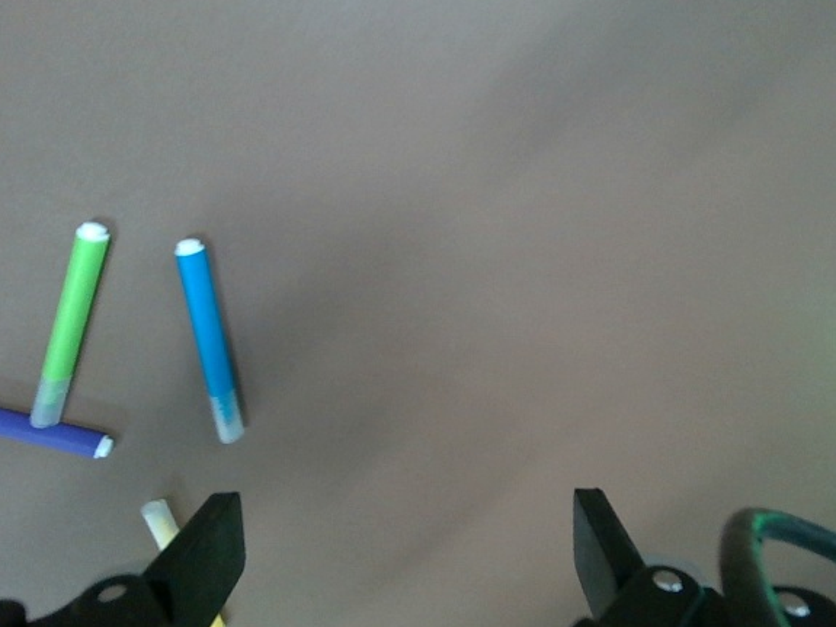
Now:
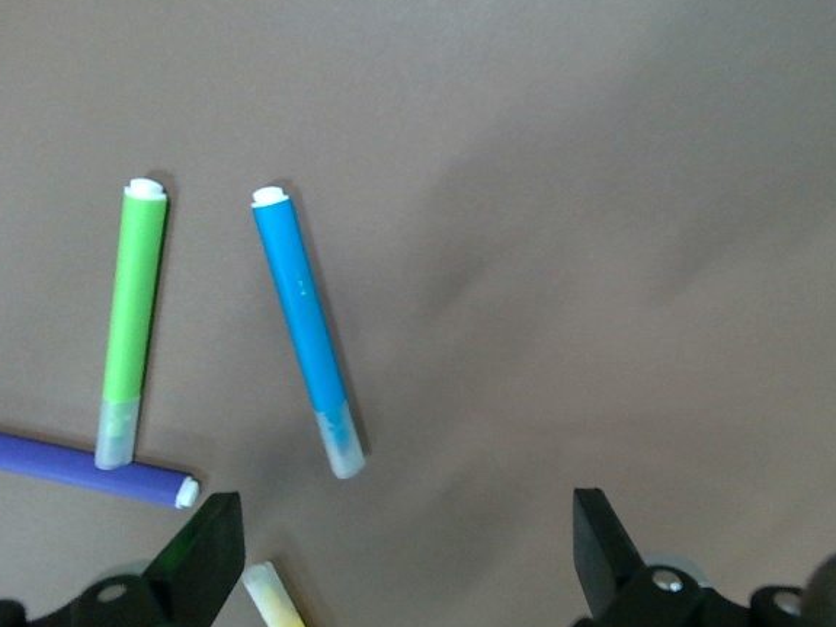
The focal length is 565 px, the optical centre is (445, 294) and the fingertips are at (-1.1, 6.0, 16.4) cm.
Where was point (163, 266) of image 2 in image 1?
[100, 286]
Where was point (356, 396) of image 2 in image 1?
[242, 386]
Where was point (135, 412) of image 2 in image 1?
[67, 387]
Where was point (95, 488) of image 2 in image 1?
[27, 441]
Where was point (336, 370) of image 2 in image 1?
[229, 369]
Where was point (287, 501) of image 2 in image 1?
[180, 455]
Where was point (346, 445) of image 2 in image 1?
[231, 420]
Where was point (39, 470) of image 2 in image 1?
out of view
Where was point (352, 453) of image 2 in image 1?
[234, 425]
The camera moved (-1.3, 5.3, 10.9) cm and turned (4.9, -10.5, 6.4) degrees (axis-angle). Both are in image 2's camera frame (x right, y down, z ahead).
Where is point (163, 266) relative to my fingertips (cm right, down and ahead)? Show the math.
Same point in image 1: (100, 286)
Lens distortion: small
With the camera's turn undone = (100, 286) rotated by (-4.9, 10.5, -6.4) degrees = (231, 363)
Shift in y = 363 - 266 = 97 px
Pixels from centre = 363 - 294 = 69 px
Depth = (focal length · move down - pixels from centre · move ahead) / shift = (565 · 5.3 - 69 · 10.9) / 97 = (2994.5 - 752.1) / 97 = 2242.4 / 97 = 23.1 cm
Right of the camera = (x - centre x) · depth / focal length = (163 - 445) · 23.1 / 565 = -11.5 cm
Down from the camera = (y - centre y) · depth / focal length = (266 - 294) · 23.1 / 565 = -1.1 cm
Offset = (right, down, depth) - fingertips = (-11.5, -1.1, 23.1) - (-1.1, 6.0, 16.4) = (-10.4, -7.1, 6.7) cm
If I closed now, would that point be between the fingertips? no
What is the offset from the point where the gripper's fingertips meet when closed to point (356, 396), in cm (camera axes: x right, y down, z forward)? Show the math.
Same point in image 1: (242, 386)
Lens distortion: small
With the camera's turn undone = (242, 386) rotated by (-4.9, 10.5, -6.4) degrees = (364, 447)
Shift in y = 447 - 396 = 51 px
Pixels from centre = 447 - 294 = 153 px
Depth = (focal length · move down - pixels from centre · move ahead) / shift = (565 · 5.3 - 153 · 10.9) / 51 = (2994.5 - 1667.7) / 51 = 1326.8 / 51 = 26.0 cm
Right of the camera = (x - centre x) · depth / focal length = (356 - 445) · 26.0 / 565 = -4.1 cm
Down from the camera = (y - centre y) · depth / focal length = (396 - 294) · 26.0 / 565 = 4.7 cm
Offset = (right, down, depth) - fingertips = (-4.1, 4.7, 26.0) - (-1.1, 6.0, 16.4) = (-3.0, -1.3, 9.6) cm
If I closed now, would that point be between the fingertips? no
